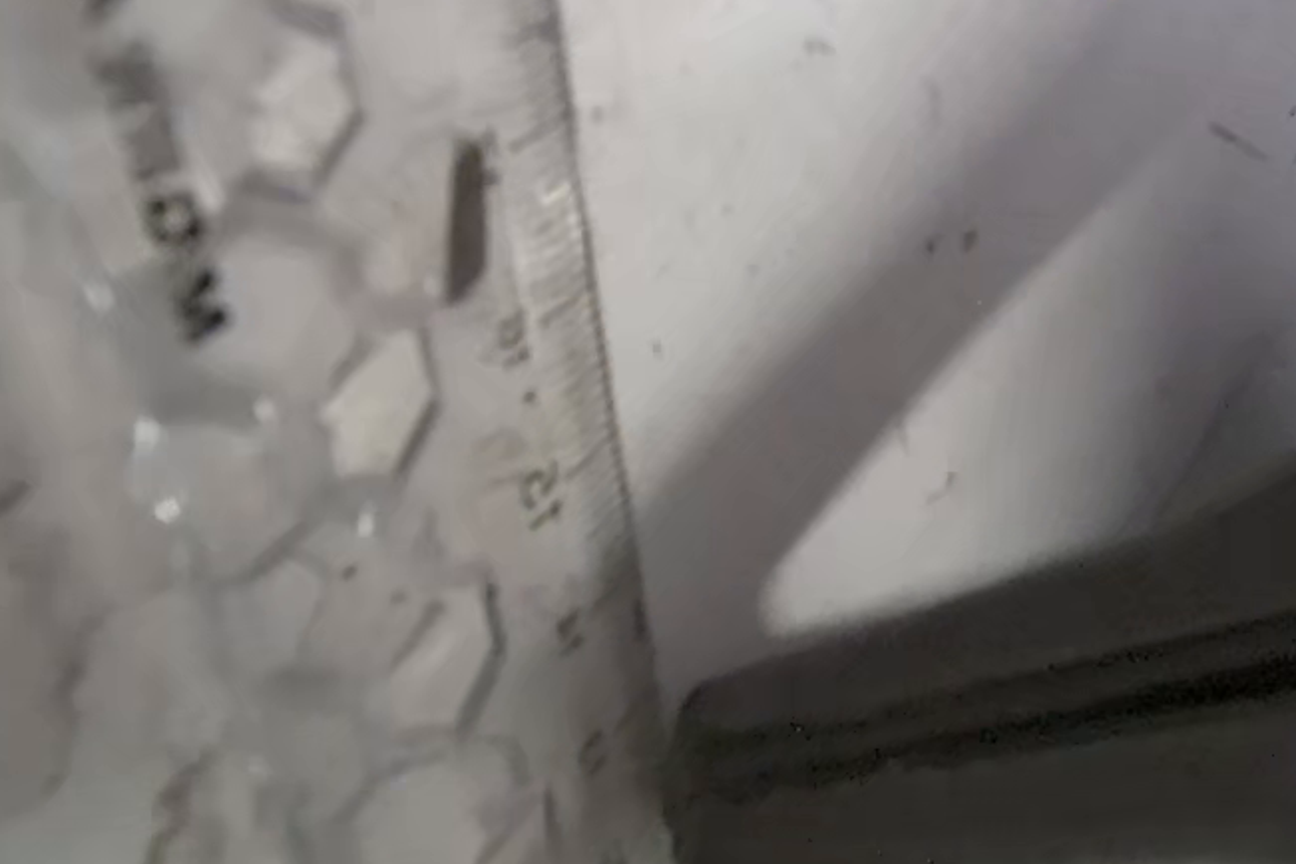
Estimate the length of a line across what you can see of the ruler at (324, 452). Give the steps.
Physical span ~ 3.0 cm
Opposite edges: (89, 515), (606, 377)
Span in the image = sqrt((606 - 89)**2 + (515 - 377)**2) = 535 px
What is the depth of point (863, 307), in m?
0.099
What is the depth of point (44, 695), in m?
0.068
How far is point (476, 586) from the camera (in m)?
0.083
